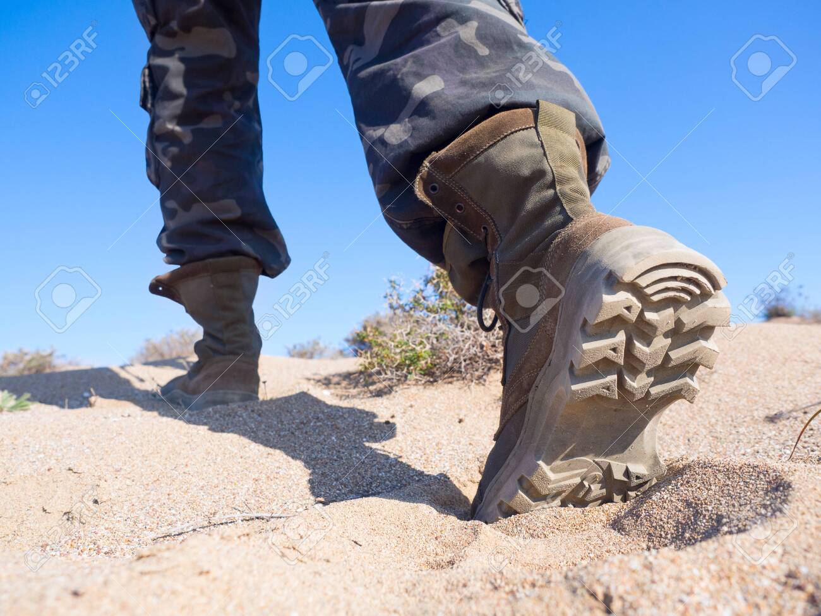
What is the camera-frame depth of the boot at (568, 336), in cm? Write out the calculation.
Edges: (539, 100), (610, 503)
Physical size across the line of sight ≈ 34.9 cm
Size in pixels = √((610 − 539)² + (503 − 100)²) = 409 px
Focal length ≈ 570 px
Distance = focal length × physical size / size in pixels = 570 × 34.9 / 409 = 48.6 cm
